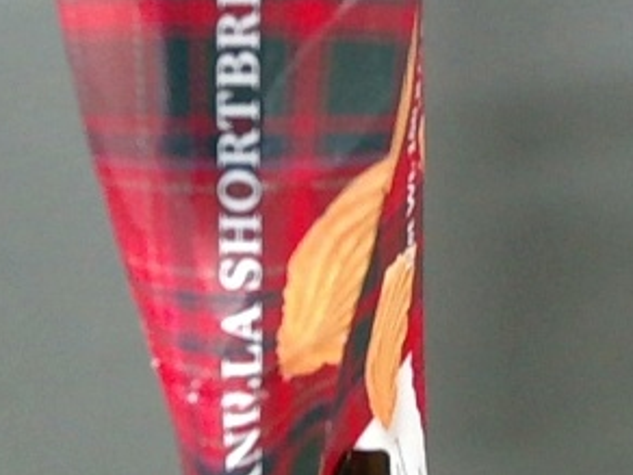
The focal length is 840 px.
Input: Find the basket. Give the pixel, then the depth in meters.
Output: no basket in this image
